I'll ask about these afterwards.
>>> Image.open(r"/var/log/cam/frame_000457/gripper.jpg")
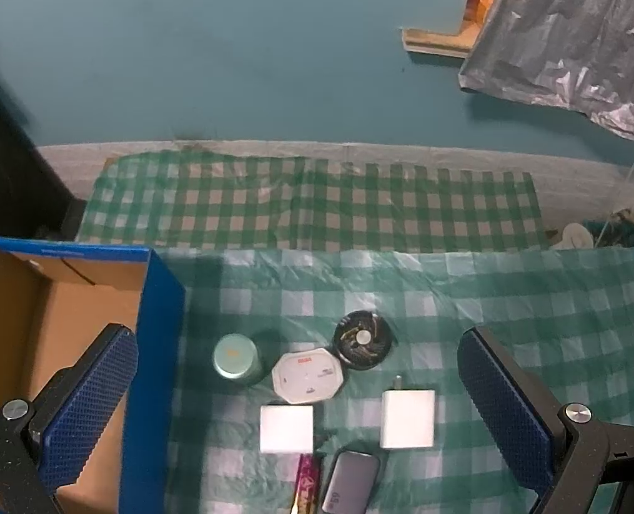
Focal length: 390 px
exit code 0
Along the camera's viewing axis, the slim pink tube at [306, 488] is 32.7 centimeters out.
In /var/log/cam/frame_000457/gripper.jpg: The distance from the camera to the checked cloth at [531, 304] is 41.2 centimeters.
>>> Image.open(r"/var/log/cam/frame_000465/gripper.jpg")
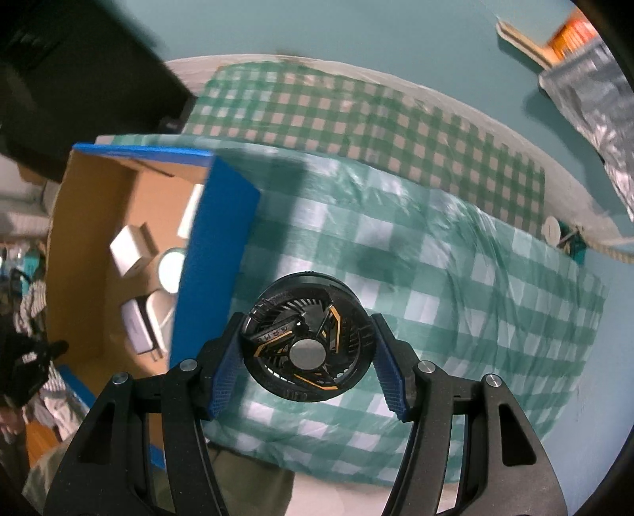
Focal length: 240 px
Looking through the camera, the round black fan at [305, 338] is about 9.8 centimeters away.
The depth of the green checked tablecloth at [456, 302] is 22.4 centimeters.
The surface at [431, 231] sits 22.7 centimeters from the camera.
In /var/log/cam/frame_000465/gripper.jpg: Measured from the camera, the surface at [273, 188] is 24.7 centimeters away.
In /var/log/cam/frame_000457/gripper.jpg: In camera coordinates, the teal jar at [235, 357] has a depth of 33.4 centimeters.
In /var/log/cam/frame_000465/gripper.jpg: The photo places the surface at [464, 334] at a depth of 22.1 centimeters.
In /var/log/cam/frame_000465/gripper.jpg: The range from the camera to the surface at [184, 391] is 6.1 centimeters.
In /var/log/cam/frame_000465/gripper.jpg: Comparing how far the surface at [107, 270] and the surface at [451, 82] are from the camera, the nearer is the surface at [107, 270].
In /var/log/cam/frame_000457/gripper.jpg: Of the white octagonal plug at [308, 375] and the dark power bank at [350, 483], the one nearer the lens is the dark power bank.
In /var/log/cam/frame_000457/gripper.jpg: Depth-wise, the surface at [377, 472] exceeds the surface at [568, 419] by 24.5 centimeters.
